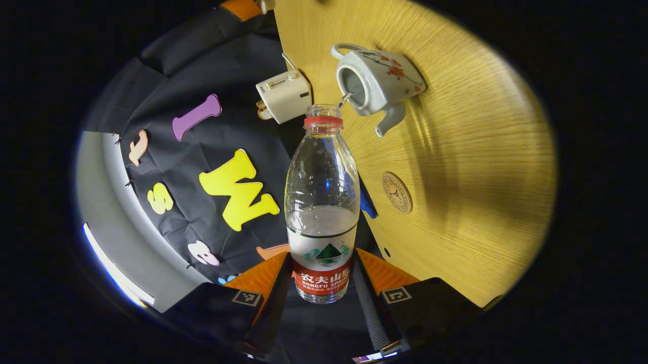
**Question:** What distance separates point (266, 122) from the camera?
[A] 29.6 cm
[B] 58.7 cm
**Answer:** [B]

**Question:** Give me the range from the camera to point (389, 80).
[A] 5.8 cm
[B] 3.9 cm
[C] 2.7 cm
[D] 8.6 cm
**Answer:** [D]

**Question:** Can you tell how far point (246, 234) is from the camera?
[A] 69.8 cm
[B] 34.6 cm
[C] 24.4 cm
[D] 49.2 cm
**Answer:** [A]

